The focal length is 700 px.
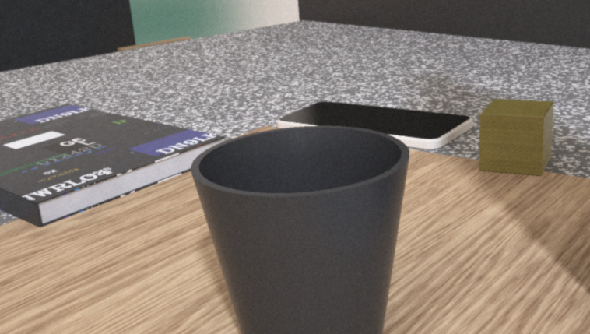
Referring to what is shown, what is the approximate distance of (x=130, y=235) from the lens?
40.0 cm

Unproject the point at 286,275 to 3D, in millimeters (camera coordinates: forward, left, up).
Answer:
(245, 3, -38)

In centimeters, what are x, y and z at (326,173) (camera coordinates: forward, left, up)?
(30.6, -1.4, -0.3)

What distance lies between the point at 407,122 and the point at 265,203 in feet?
1.09

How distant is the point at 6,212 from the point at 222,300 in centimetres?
19.9

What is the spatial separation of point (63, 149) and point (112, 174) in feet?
0.28

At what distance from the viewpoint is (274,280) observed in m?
0.25

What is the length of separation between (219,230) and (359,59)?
62.9cm

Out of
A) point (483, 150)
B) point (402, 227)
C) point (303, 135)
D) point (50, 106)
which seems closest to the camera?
point (303, 135)

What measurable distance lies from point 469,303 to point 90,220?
235mm

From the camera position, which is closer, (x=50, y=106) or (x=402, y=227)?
(x=402, y=227)

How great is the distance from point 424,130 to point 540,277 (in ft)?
0.71

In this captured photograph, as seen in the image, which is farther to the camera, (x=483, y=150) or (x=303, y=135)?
(x=483, y=150)

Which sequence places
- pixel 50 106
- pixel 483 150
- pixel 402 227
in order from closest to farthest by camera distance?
pixel 402 227
pixel 483 150
pixel 50 106

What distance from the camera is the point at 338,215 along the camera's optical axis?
0.23 metres

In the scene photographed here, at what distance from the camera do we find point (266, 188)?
0.30 metres

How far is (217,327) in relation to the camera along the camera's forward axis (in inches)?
11.85

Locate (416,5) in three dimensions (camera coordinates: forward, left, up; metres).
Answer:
(1.010, -0.175, 0.232)

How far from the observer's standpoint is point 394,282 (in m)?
0.33

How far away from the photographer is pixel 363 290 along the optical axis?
0.26 m

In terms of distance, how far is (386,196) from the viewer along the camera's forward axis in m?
0.24

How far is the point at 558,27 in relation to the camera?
0.83m
